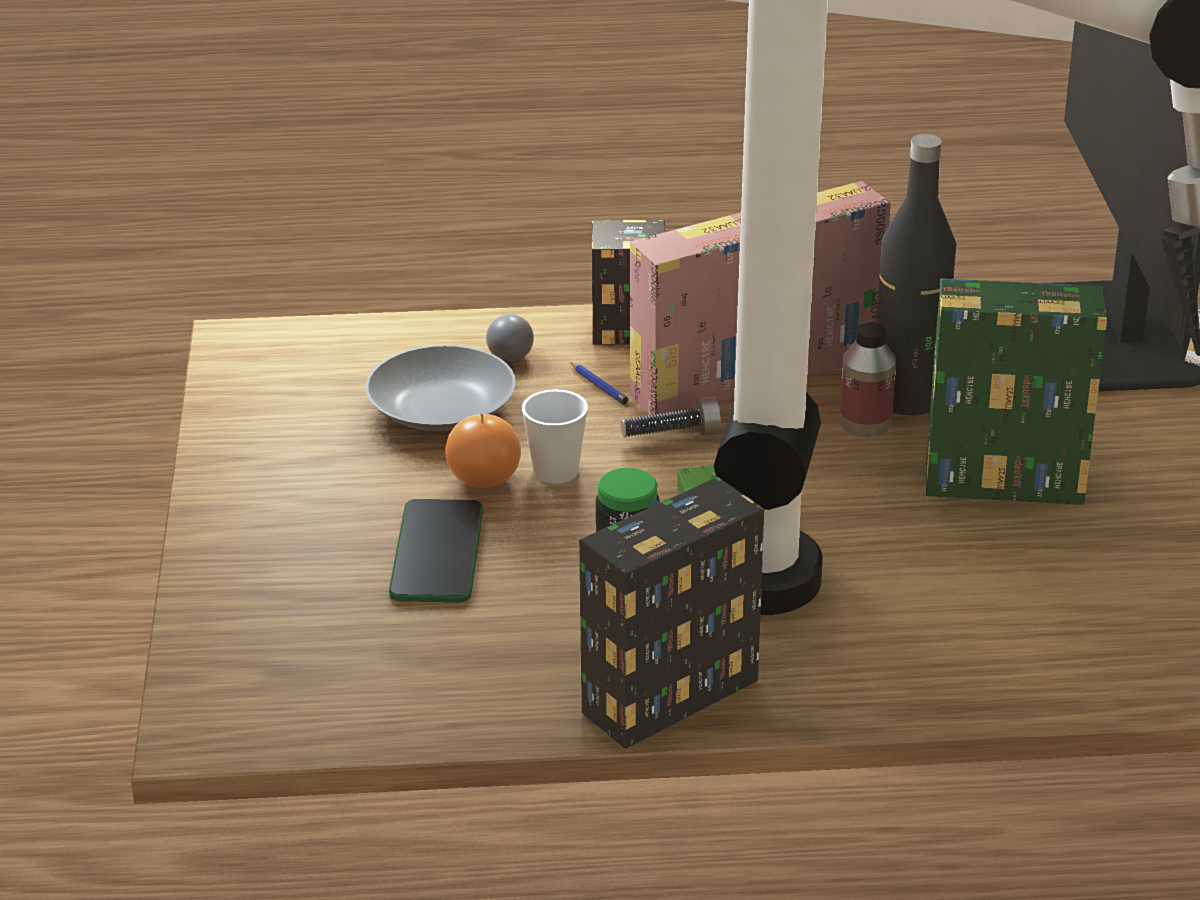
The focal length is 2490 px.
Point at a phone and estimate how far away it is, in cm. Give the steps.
Pixel: (436, 551)
Opposite edges: (397, 545), (476, 556)
Span in the image = √((476 - 397)² + (556 - 545)²) = 80 px
True span ≈ 7.9 cm
Distance = focal length · true span / span in the image = 2490 · 7.9 / 80 = 245.9 cm
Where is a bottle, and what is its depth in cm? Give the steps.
Pixel: (915, 278)
Opposite edges: (880, 272), (953, 276)
Span in the image = √((953 - 880)² + (276 - 272)²) = 73 px
True span ≈ 7.4 cm
Distance = focal length · true span / span in the image = 2490 · 7.4 / 73 = 252.4 cm
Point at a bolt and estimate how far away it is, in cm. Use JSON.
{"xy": [676, 420], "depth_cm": 256.3}
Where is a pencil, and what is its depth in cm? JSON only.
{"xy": [600, 383], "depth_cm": 265.4}
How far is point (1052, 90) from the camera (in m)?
4.741
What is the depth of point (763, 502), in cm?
226.3
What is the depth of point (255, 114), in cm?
467.8
